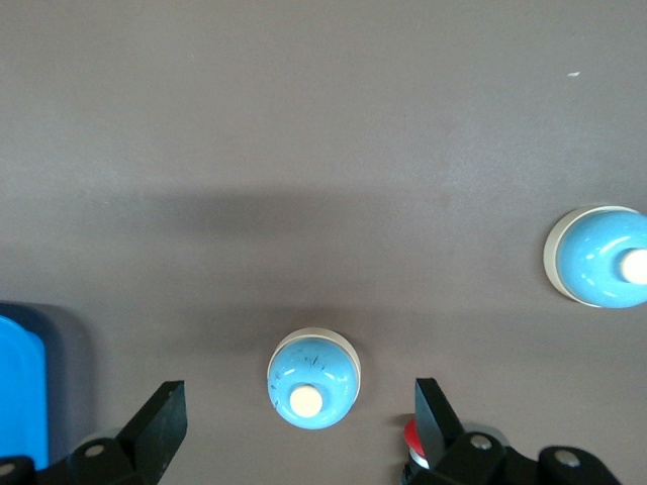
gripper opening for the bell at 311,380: 59 millimeters.
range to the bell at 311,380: 237 millimeters.
